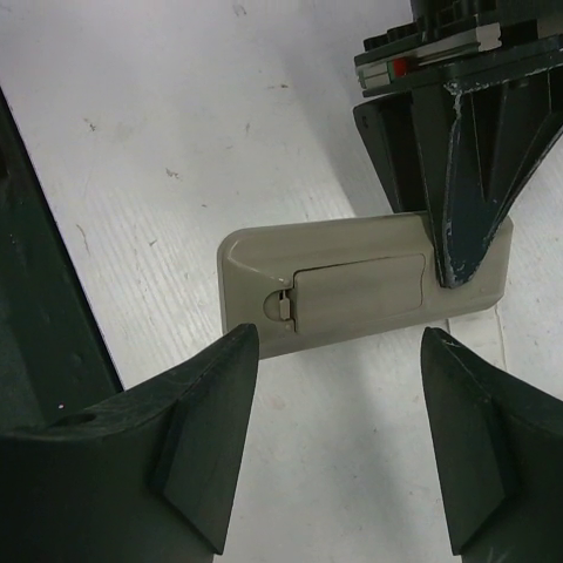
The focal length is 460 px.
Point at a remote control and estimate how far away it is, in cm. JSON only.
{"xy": [350, 243], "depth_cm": 17.3}
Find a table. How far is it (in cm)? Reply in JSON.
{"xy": [151, 141], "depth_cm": 25.2}
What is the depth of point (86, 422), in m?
0.07
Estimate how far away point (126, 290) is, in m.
0.24
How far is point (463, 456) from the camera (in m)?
0.10
